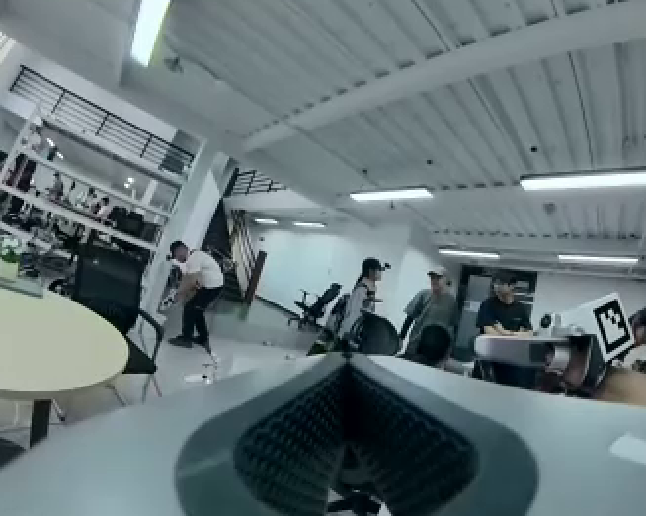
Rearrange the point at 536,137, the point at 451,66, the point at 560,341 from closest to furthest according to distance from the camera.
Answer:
1. the point at 560,341
2. the point at 451,66
3. the point at 536,137

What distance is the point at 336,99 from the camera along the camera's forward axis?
2.466 meters

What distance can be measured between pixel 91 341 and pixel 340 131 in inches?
116.81

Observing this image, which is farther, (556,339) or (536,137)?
(536,137)

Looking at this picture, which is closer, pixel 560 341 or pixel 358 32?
pixel 560 341

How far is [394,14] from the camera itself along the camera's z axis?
145.4cm

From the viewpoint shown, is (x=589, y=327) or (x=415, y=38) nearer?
(x=589, y=327)

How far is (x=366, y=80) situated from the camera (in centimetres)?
216.4

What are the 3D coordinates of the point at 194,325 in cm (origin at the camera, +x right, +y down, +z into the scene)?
(-163.0, 88.4, 371.2)

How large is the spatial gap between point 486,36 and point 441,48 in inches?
12.69

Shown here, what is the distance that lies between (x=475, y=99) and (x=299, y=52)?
4.868ft

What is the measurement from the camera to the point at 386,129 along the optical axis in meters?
2.810

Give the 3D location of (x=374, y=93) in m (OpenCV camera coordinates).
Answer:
(0.398, -1.284, 2.090)

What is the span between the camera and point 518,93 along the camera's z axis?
1.736 m

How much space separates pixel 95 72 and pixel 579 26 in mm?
4819

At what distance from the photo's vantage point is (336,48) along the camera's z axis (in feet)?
6.230

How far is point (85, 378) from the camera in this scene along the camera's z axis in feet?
2.390

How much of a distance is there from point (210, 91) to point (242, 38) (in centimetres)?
120.0

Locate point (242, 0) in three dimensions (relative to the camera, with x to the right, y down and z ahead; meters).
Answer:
(-0.619, -1.805, 1.627)

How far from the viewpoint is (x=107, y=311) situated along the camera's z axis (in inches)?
69.11

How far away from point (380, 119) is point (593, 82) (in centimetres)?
186.9

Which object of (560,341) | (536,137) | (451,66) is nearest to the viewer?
(560,341)

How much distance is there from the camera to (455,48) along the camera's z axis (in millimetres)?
1536
